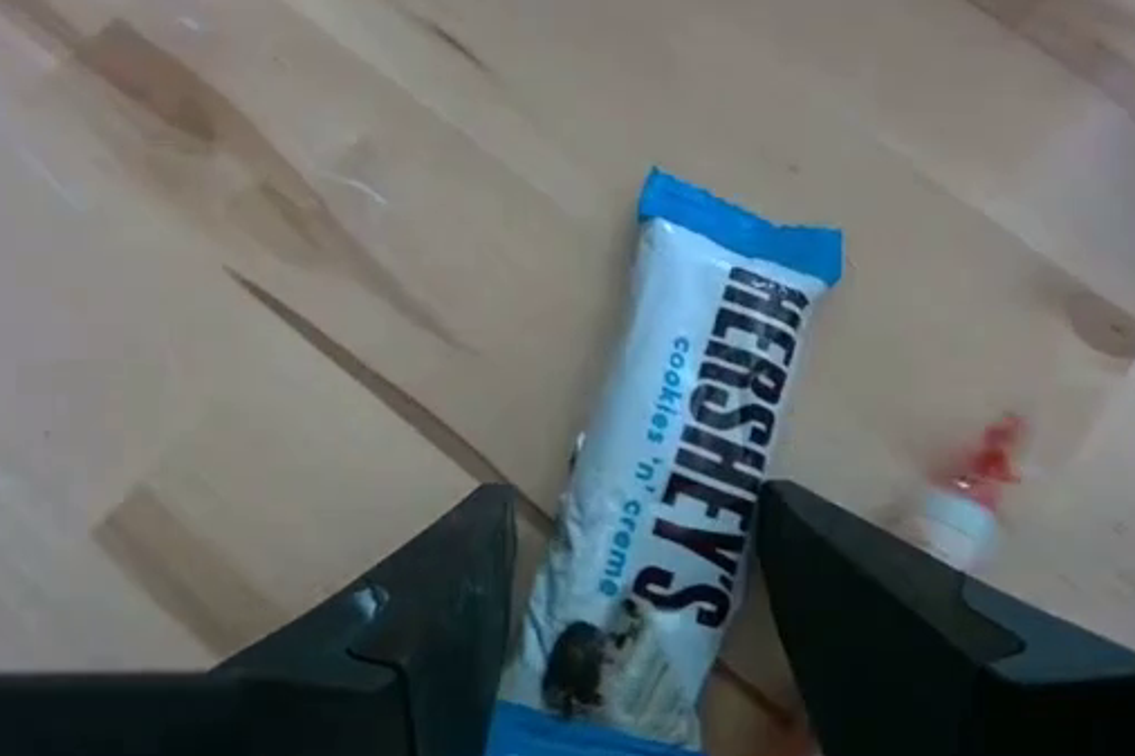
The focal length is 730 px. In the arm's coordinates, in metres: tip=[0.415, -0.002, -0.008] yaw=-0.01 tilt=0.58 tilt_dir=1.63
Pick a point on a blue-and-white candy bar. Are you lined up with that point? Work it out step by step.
Blue-and-white candy bar: pixel (691, 528)
Going straight down, the gripper lands at: (655, 523)
Gap right in the picture ≈ 0.005 m
Gap up in the picture ≈ -0.001 m
Picture right, in the arm's axes = (cos(yaw), sin(yaw)) = (cos(-0.01), sin(-0.01)) = (1.000, -0.010)
Picture up, in the arm's axes = (-sin(yaw), cos(yaw)) = (0.010, 1.000)
Move = gap right · picture right + gap up · picture up = 0.005 · (1.000, -0.010) + (-0.001) · (0.010, 1.000) = (0.005, -0.001) m
Goal = tip + move = (0.415, -0.002) + (0.005, -0.001) = (0.420, -0.003) m
Distance to move = √(0.005² + (-0.001)²) = 0.005 m
Lined up (within 0.02 m)? 0.005 < 0.02, so yes
